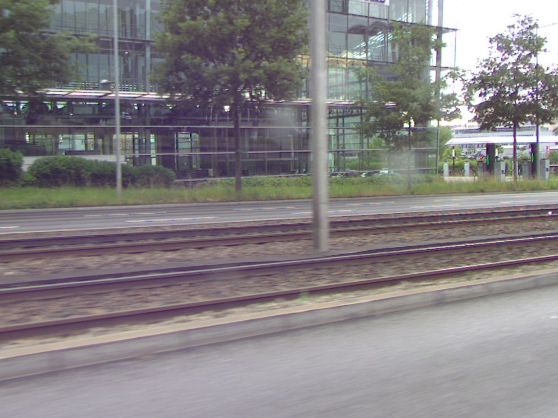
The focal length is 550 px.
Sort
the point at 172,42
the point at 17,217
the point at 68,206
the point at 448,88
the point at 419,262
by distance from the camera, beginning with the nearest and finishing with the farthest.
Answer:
the point at 419,262, the point at 17,217, the point at 68,206, the point at 172,42, the point at 448,88

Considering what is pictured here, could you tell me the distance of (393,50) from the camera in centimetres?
3387

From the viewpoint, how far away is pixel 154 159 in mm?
30645

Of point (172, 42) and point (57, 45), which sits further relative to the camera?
point (172, 42)

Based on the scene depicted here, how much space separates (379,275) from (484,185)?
32686mm

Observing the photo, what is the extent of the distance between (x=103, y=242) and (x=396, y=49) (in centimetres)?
2856

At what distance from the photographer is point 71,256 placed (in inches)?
315

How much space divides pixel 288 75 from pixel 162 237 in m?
14.6

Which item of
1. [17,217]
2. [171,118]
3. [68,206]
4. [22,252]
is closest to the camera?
[22,252]

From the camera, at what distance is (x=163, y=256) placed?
8545 mm

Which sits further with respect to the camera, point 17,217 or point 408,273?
point 17,217

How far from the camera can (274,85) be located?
81.9 feet

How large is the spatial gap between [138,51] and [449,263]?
33.2m

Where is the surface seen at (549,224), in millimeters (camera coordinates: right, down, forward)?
(6646, 329, 15366)

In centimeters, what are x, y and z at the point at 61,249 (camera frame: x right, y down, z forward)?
(-340, 63, 831)

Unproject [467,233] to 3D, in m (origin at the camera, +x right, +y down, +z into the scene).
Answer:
(4.02, 0.48, 13.10)

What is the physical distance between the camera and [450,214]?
17.3m

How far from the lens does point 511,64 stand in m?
39.6

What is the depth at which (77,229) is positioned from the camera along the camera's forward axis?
10.8 m

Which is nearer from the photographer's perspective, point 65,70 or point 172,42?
point 65,70

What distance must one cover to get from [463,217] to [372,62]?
2101cm

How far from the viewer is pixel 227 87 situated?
23347 mm

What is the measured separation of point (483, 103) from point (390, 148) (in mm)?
11542
